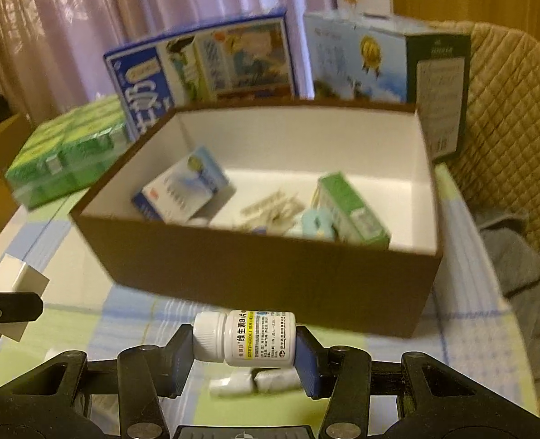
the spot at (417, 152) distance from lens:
38.7 cm
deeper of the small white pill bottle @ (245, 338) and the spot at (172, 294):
the spot at (172, 294)
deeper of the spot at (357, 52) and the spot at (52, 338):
the spot at (357, 52)
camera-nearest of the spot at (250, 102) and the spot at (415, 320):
the spot at (415, 320)
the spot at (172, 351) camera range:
10.1 cm
